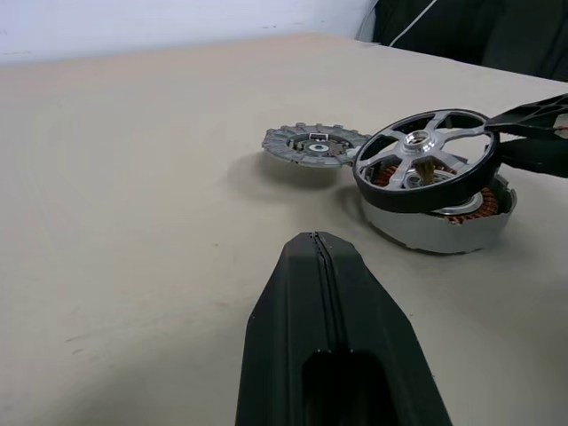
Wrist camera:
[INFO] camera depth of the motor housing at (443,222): 18.7cm.
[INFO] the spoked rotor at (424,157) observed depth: 20.4cm.
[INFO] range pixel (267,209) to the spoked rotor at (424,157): 10.2cm.
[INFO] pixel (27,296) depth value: 16.8cm.
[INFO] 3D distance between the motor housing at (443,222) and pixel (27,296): 21.2cm.
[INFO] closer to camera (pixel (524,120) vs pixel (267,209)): Pixel (524,120).
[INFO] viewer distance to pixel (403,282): 18.5cm.
